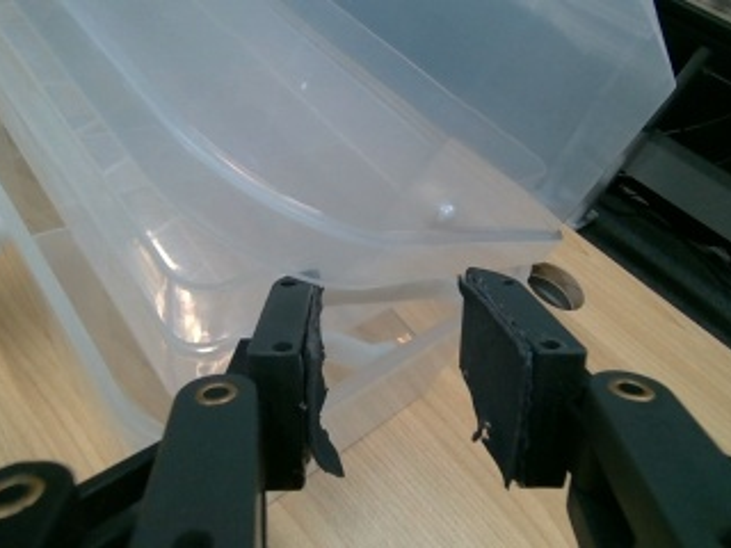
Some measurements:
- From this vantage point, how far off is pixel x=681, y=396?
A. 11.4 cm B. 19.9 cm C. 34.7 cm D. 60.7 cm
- C
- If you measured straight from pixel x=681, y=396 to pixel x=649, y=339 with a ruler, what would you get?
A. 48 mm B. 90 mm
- A
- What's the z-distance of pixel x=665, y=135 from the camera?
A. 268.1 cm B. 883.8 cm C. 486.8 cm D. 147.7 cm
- D
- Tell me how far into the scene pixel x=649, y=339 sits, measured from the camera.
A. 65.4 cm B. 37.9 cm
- B
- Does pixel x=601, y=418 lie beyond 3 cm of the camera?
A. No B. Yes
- B
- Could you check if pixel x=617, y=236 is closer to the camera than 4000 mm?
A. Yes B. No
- A
